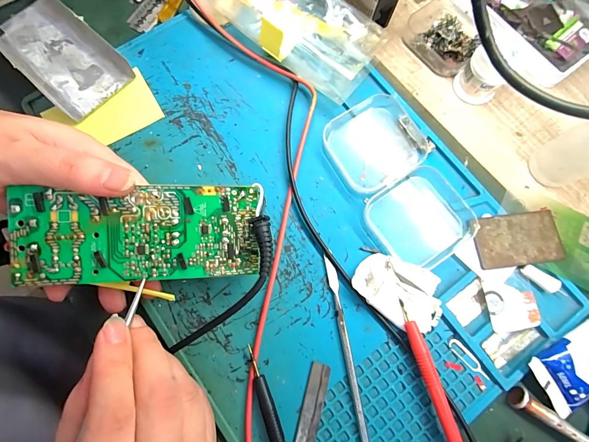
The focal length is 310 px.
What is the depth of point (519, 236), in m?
0.219
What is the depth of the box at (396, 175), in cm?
23.1
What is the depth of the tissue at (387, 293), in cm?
21.1
